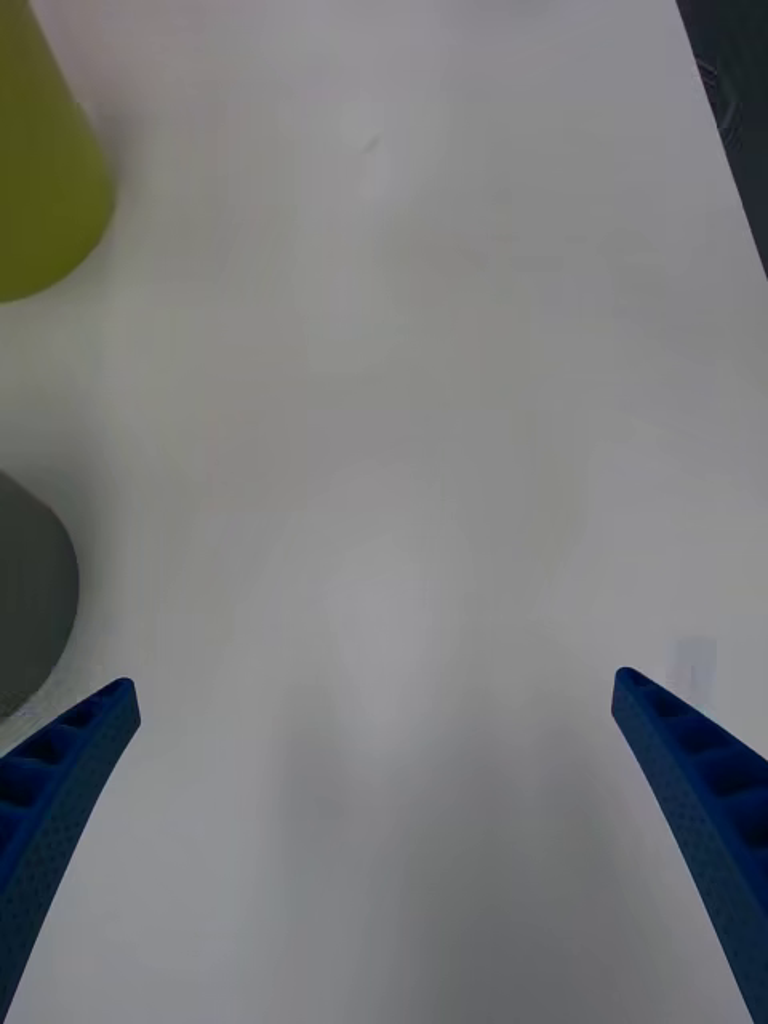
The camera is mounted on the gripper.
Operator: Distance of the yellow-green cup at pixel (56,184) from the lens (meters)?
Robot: 0.390 m
